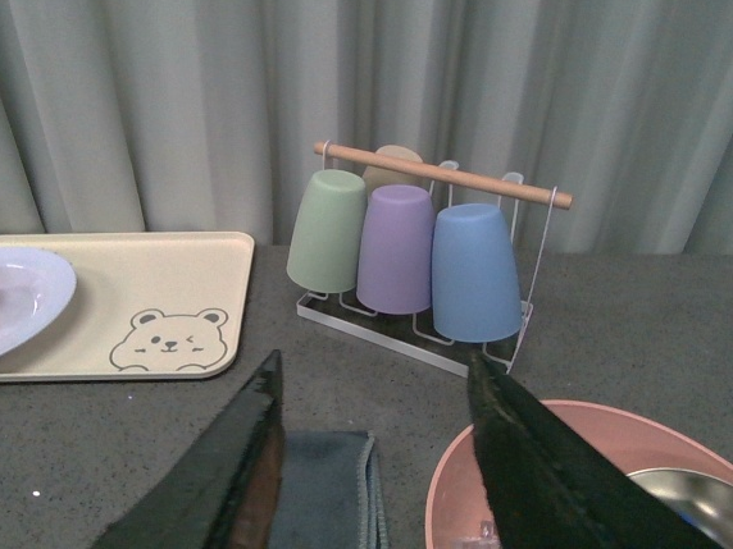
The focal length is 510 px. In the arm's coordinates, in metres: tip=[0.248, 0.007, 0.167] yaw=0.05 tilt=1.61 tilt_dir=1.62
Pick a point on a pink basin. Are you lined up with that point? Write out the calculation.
Pink basin: pixel (459, 498)
Where the gripper would land, going straight down: below the picture
Gap right in the picture ≈ 0.072 m
Gap up in the picture ≈ 0.127 m
Picture right, in the arm's axes = (cos(yaw), sin(yaw)) = (cos(0.05), sin(0.05)) = (0.999, 0.050)
Picture up, in the arm's axes = (-sin(yaw), cos(yaw)) = (-0.050, 0.999)
Move = gap right × picture right + gap up × picture up = 0.072 × (0.999, 0.050) + 0.127 × (-0.050, 0.999) = (0.066, 0.130) m
Target = tip + move = (0.248, 0.007) + (0.066, 0.130) = (0.314, 0.137) m
Distance to move = √(0.066² + 0.130²) = 0.146 m
Lined up (within 0.02 m)? 0.146 ≥ 0.02, so no
